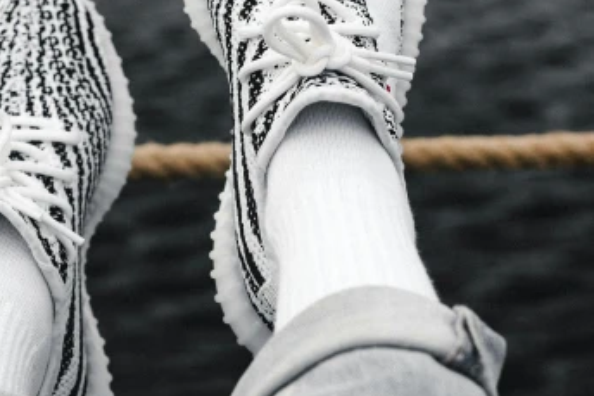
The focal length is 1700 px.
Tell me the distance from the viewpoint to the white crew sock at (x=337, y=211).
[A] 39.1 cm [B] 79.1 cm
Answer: [B]
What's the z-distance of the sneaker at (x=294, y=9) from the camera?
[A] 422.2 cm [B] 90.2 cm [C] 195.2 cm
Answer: [B]
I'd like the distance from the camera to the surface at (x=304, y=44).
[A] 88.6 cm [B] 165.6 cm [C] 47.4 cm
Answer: [A]
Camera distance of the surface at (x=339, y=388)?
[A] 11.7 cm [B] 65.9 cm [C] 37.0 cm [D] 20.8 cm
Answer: [B]
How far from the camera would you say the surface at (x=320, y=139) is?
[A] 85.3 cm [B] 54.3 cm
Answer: [A]
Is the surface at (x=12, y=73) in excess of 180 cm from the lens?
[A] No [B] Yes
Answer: [A]
